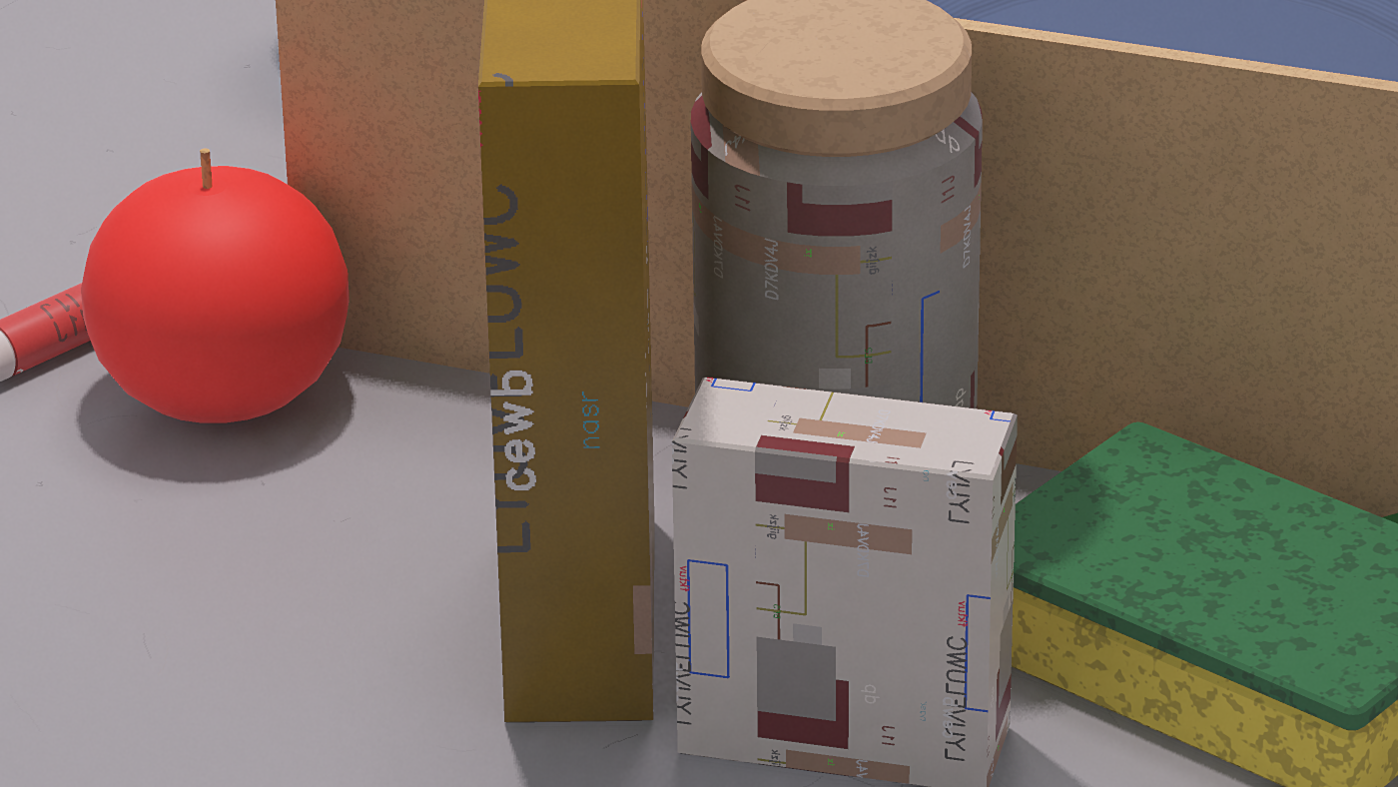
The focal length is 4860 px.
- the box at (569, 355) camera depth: 108 centimetres
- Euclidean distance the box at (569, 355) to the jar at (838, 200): 8 centimetres
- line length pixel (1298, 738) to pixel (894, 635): 9 centimetres
